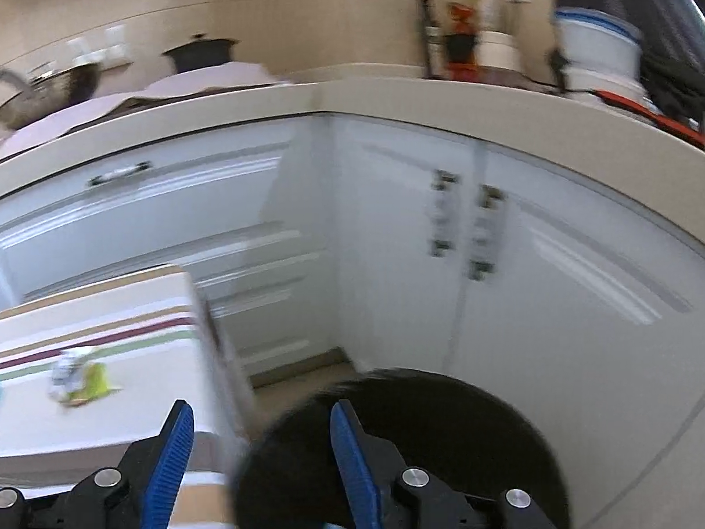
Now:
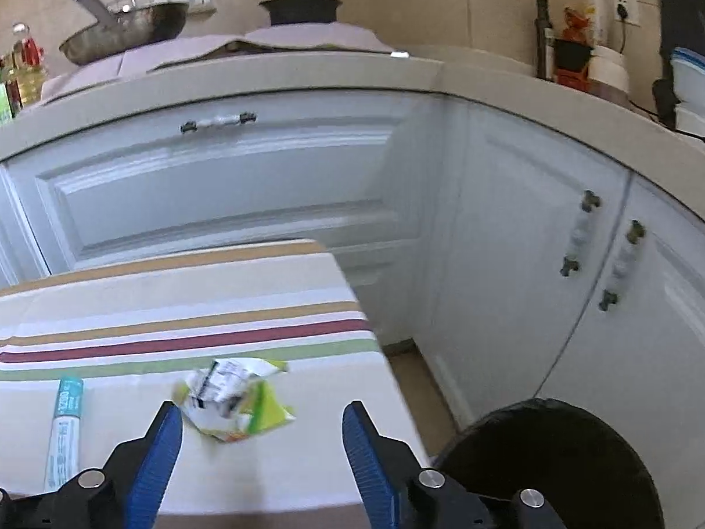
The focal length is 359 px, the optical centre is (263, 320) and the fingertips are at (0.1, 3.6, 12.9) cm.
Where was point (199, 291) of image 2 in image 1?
[82, 313]
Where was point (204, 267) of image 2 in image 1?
[89, 296]
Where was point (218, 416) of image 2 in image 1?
[65, 389]
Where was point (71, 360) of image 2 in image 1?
out of view
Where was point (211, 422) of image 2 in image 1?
[62, 393]
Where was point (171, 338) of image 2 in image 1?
[59, 347]
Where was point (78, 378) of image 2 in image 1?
out of view
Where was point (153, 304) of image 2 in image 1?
[50, 327]
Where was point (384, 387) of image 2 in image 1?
[188, 363]
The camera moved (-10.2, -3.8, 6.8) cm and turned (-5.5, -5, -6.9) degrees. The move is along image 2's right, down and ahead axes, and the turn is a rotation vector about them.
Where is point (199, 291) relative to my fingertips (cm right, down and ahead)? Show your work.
Match in image 1: (82, 313)
Lens distortion: too large to triangulate
Depth ≈ 28.6 cm
Right of the camera = (x − centre x) × depth ÷ focal length = (199 − 263) × 28.6 ÷ 359 = -5.1 cm
Down from the camera = (y − centre y) × depth ÷ focal length = (291 − 320) × 28.6 ÷ 359 = -2.3 cm
Offset = (right, down, depth) − fingertips = (-5.1, -2.3, 28.6) − (0.1, 3.6, 12.9) = (-5.2, -5.9, 15.7) cm
Between the fingers? no
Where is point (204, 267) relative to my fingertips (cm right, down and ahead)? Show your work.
Match in image 1: (89, 296)
Lens distortion: too large to triangulate
Depth ≈ 31.4 cm
Right of the camera ≈ -5.3 cm
Down from the camera ≈ -4.7 cm
Offset = (right, down, depth) − fingertips = (-5.3, -4.7, 31.4) − (0.1, 3.6, 12.9) = (-5.4, -8.3, 18.5) cm
Between the fingers? no
